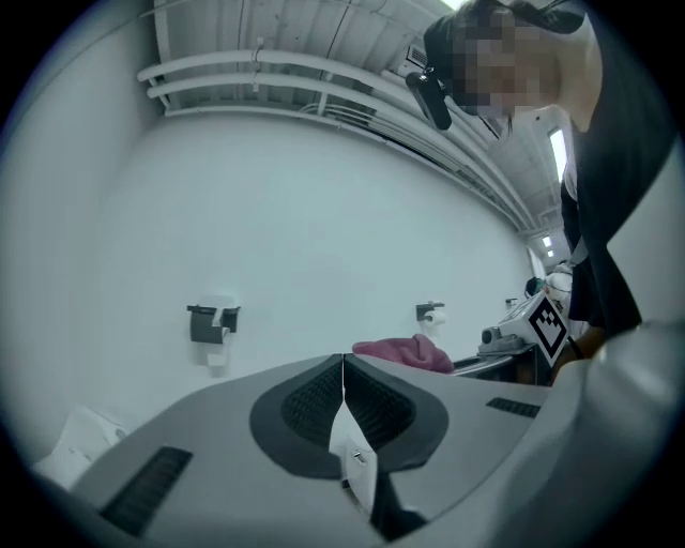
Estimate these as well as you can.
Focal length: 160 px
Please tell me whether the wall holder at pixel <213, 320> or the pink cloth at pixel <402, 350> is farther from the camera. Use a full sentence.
Looking at the wall holder at pixel <213, 320> and the pink cloth at pixel <402, 350>, the one further back is the wall holder.
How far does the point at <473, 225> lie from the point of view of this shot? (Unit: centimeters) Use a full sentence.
In this image, the depth of the point at <473, 225> is roughly 150.5 cm.
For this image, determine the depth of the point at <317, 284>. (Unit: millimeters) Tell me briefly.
The point at <317, 284> is at a depth of 756 mm.
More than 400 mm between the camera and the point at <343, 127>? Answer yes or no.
Yes
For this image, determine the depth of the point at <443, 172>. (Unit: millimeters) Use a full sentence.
The point at <443, 172> lies at roughly 1420 mm from the camera.
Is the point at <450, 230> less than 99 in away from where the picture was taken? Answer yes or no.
Yes
